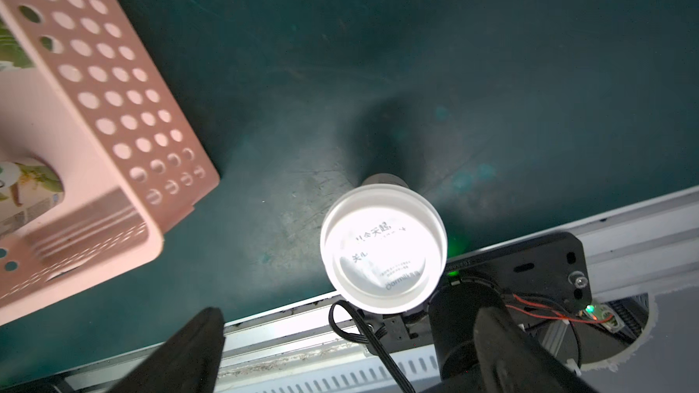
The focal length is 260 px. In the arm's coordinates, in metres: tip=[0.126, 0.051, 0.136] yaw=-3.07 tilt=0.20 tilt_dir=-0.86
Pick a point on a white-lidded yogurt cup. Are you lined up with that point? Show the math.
White-lidded yogurt cup: at (385, 245)
Where the gripper would land: (357, 246)
Offset right in the image: about 0.014 m
Offset up in the image: about 0.003 m
Image right, in the arm's axes = (cos(yaw), sin(yaw)) = (cos(-3.07), sin(-3.07)) = (-0.997, -0.072)
Image up, in the arm's axes = (-sin(yaw), cos(yaw)) = (0.072, -0.997)
Move = offset right * image right + offset up * image up = 0.014 * (-0.997, -0.072) + 0.003 * (0.072, -0.997) = (-0.014, -0.004) m
New position = tip + move = (0.126, 0.051) + (-0.014, -0.004) = (0.112, 0.047) m
Length of the move = sqrt((-0.014)^2 + (-0.004)^2) = 0.015 m
Lined up (within 0.02 m)? 0.015 < 0.02, so yes
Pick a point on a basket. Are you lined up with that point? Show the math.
Basket: at (88, 110)
Where the gripper would land: (357, 246)
Offset right in the image: about -0.141 m
Offset up in the image: about 0.066 m
Image right, in the arm's axes = (cos(yaw), sin(yaw)) = (cos(-3.07), sin(-3.07)) = (-0.997, -0.072)
Image up, in the arm's axes = (-sin(yaw), cos(yaw)) = (0.072, -0.997)
Move = offset right * image right + offset up * image up = -0.141 * (-0.997, -0.072) + 0.066 * (0.072, -0.997) = (0.145, -0.056) m
New position = tip + move = (0.126, 0.051) + (0.145, -0.056) = (0.271, -0.005) m
Length of the move = sqrt(0.145^2 + (-0.056)^2) = 0.155 m
Lined up (within 0.02 m)? 0.155 >= 0.02, so no
